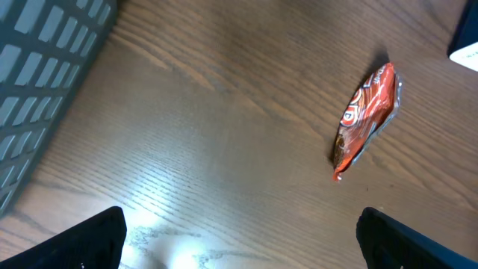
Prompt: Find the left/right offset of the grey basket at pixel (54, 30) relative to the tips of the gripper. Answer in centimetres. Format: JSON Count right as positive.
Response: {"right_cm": -14.0}

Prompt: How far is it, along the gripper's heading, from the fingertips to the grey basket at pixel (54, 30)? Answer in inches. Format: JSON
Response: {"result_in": 4.9}

